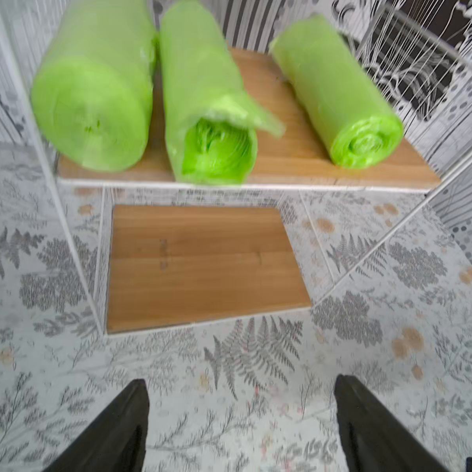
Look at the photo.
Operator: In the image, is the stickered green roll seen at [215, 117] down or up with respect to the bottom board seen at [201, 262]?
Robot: up
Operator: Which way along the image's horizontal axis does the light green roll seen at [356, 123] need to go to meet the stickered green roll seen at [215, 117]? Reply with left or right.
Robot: left
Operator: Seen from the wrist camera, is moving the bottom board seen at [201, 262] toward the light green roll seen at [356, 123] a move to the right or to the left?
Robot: right
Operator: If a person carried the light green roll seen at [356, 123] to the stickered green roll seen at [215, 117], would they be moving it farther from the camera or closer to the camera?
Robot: closer
